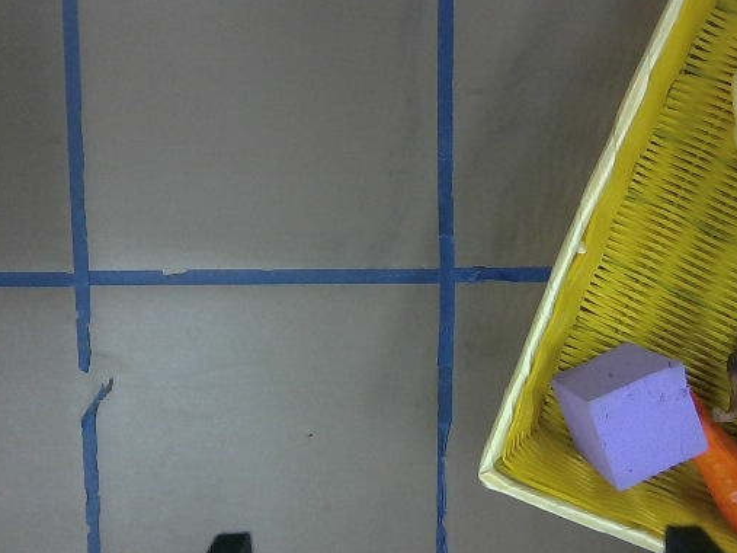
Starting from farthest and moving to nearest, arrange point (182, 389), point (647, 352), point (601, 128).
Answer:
point (182, 389) → point (601, 128) → point (647, 352)

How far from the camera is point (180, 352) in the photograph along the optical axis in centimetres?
46.4

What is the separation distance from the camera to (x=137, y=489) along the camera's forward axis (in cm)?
47.3

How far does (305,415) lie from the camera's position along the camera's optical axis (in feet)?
1.52

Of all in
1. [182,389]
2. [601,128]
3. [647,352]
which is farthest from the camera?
[182,389]

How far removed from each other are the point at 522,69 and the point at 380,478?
0.29 metres

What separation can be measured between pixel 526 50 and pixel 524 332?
0.605 ft

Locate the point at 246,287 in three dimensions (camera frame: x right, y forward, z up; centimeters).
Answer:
(-8.2, 45.9, -0.8)

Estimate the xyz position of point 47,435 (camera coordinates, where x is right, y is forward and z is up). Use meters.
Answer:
(-0.222, 0.474, -0.110)

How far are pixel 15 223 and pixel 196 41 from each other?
172mm

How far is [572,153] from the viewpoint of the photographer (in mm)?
440

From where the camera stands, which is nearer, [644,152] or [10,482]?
[644,152]

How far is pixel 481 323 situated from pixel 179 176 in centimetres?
22.4

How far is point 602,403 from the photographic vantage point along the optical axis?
37.1 centimetres

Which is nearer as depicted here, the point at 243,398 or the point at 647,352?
the point at 647,352

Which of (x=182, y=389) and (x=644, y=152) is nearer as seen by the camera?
(x=644, y=152)

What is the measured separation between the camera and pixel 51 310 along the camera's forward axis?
46.7cm

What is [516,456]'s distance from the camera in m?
0.39

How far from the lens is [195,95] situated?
451 mm

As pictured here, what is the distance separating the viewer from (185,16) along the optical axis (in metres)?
0.45

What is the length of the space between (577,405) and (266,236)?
8.91 inches

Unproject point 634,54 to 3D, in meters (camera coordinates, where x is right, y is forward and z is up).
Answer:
(0.172, 0.433, 0.143)

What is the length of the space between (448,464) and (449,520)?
4.0cm
